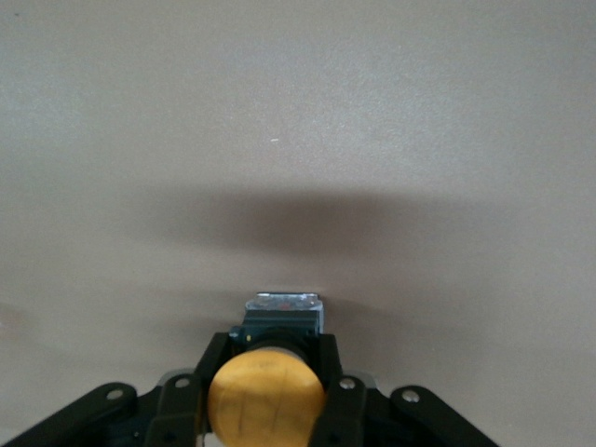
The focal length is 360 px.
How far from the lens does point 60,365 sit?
204mm

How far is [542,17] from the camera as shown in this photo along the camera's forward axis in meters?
0.156

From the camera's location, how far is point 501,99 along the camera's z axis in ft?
0.533

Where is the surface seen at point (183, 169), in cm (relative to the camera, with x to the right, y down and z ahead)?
(-5.9, -2.8, 18.1)

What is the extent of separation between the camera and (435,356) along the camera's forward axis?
0.182 meters

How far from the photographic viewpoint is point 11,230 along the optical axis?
195 mm

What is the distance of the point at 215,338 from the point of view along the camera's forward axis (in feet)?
0.494

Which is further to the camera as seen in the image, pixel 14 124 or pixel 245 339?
pixel 14 124

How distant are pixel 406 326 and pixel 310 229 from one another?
69 mm

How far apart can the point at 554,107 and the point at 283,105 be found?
0.405ft

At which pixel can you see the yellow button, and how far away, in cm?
[267, 399], 11.3 cm

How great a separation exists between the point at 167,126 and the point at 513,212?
0.173 m

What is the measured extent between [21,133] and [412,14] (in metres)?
0.203

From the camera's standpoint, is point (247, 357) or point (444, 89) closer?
point (247, 357)

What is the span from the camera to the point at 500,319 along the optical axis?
177 millimetres

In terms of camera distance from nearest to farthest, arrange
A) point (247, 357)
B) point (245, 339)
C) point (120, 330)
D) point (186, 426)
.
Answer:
point (186, 426) < point (247, 357) < point (245, 339) < point (120, 330)

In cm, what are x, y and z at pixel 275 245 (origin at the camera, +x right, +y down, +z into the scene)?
(-1.3, 1.0, 18.2)

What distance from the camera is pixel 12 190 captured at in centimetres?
19.2
